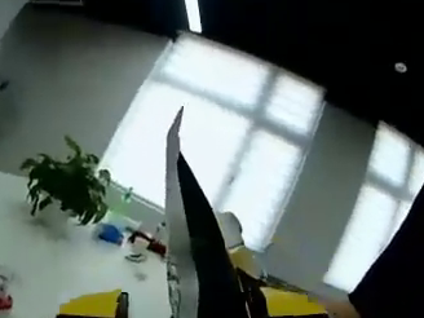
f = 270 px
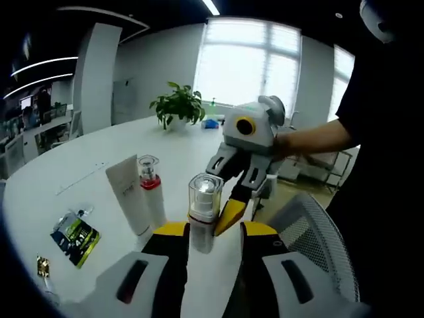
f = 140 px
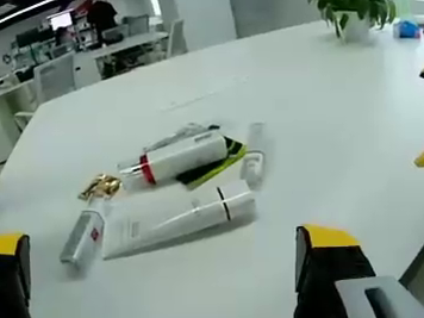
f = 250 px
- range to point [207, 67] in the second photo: 2.10 metres
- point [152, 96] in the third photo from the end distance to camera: 2.67 metres
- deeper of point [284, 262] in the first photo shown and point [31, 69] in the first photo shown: point [31, 69] in the first photo shown
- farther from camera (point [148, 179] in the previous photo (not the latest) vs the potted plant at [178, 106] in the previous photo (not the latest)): the potted plant at [178, 106] in the previous photo (not the latest)
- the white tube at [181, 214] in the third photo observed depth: 0.28 metres
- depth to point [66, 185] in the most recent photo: 0.40 metres
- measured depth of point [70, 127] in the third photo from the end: 2.52 metres
